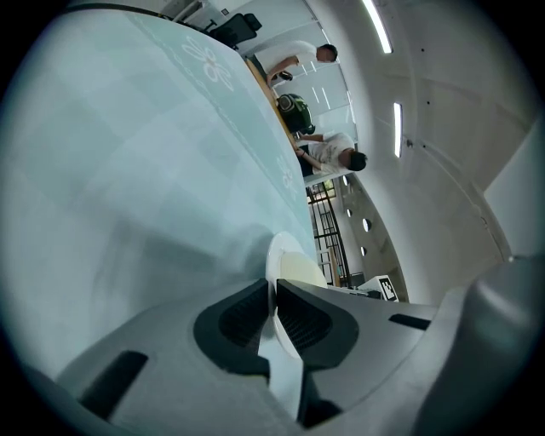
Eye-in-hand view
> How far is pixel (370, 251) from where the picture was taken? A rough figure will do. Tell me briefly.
The distance between the lens and pixel (370, 251) is 132 in.
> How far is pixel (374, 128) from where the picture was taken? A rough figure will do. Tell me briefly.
The distance between the lens and pixel (374, 128) is 99 in.
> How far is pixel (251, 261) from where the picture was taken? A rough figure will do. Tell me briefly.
The distance between the lens and pixel (251, 261) is 5 in.
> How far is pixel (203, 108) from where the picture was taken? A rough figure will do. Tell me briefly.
The distance between the lens and pixel (203, 108) is 5 in.
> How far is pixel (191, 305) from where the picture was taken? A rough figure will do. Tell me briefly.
The distance between the lens and pixel (191, 305) is 3 in.
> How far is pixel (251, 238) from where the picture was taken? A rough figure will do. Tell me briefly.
The distance between the lens and pixel (251, 238) is 6 in.
